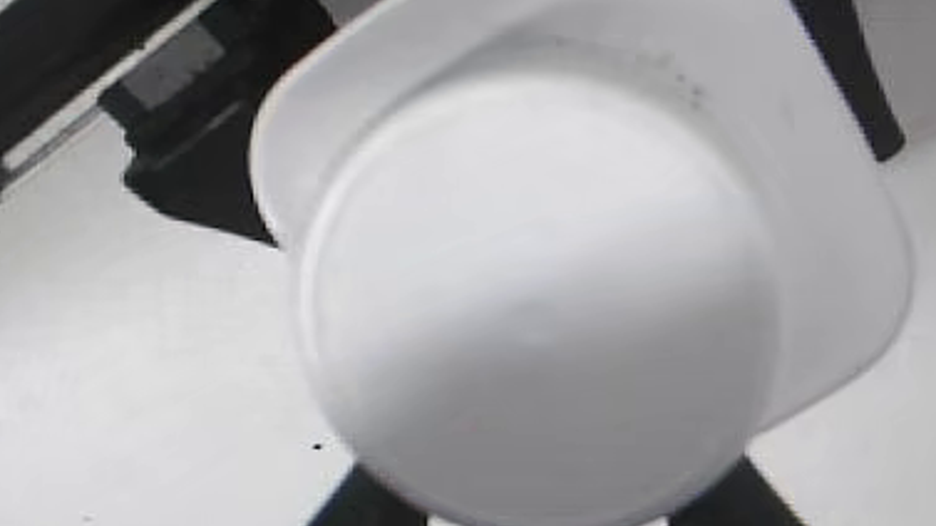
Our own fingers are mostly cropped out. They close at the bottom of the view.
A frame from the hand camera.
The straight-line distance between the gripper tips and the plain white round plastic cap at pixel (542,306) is 3 cm.
